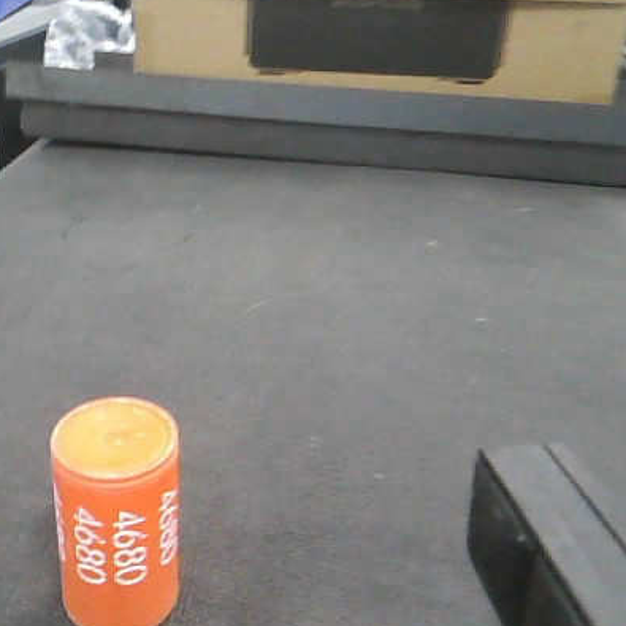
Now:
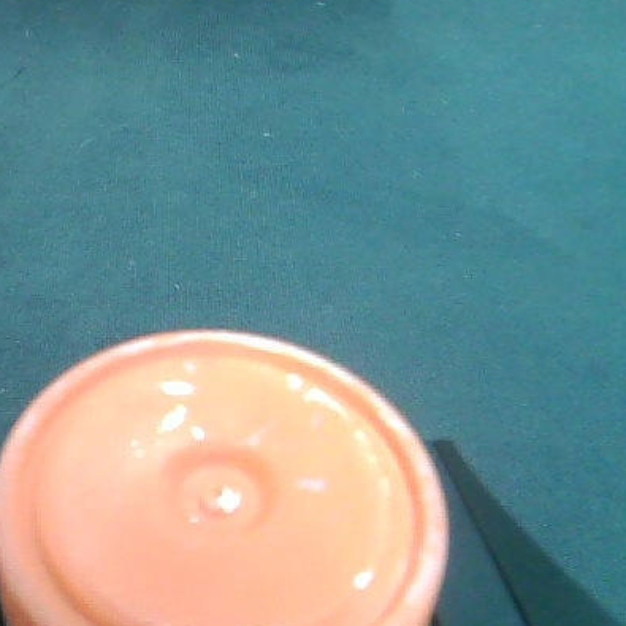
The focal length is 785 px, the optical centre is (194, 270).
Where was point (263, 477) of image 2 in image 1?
moved
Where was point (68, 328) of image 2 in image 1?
[225, 505]
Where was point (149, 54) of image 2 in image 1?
[330, 235]
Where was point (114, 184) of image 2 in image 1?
[290, 350]
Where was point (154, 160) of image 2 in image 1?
[339, 331]
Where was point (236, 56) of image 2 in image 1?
[432, 245]
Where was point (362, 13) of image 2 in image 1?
[578, 221]
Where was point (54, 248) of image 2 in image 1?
[212, 407]
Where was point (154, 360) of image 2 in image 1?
moved
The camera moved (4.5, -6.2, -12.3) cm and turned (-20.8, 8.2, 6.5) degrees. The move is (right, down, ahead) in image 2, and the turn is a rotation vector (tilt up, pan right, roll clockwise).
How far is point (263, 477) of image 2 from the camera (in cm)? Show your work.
In image 1: it moved, so can't triangulate
Estimated depth ≈ 8.7 cm
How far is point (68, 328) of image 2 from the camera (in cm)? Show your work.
In image 1: (225, 505)
Lens distortion: small
With the camera's turn undone = (225, 505) rotated by (20.8, -8.2, -6.5) degrees = (122, 215)
Shift in y = 215 - 328 = -113 px
Pixels from centre = 215 - 270 = -55 px
Depth = (focal length · move down - pixels from centre · move ahead) / shift = (785 · (-6.2) - (-55) · (-12.3)) / (-113) = (-4867 - 676.5) / (-113) = -5543.5 / (-113) = 49.1 cm
